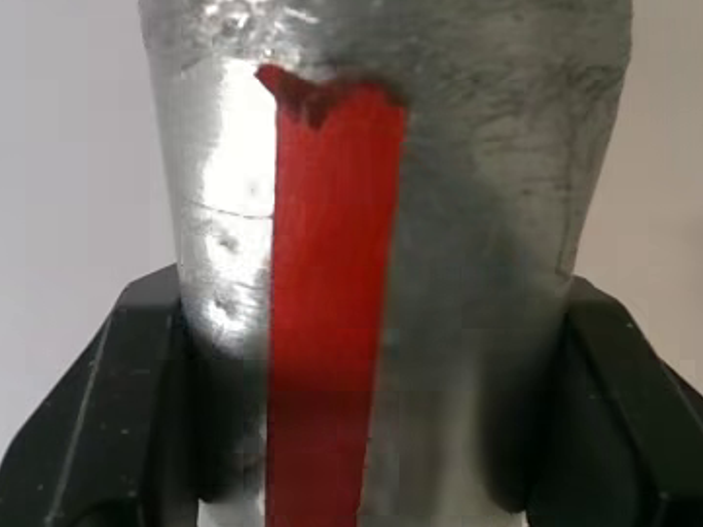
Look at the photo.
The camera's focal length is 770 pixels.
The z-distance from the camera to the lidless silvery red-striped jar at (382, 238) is 6.1 cm.
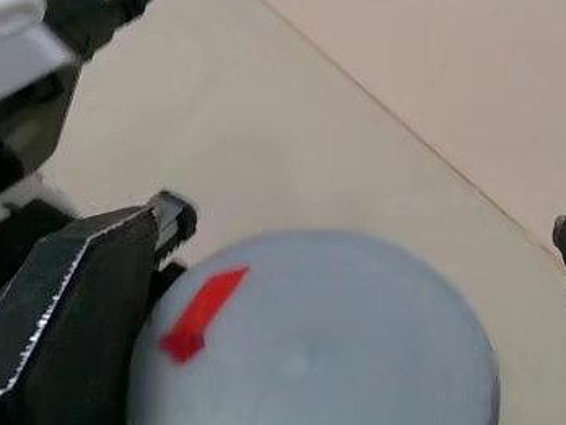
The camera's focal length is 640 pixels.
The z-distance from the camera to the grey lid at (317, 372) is 8.2 cm.
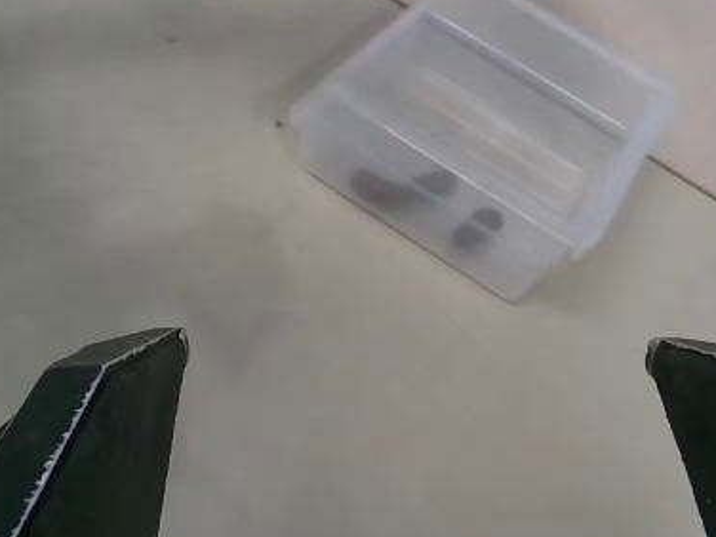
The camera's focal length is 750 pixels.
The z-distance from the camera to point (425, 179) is 24.9 cm.
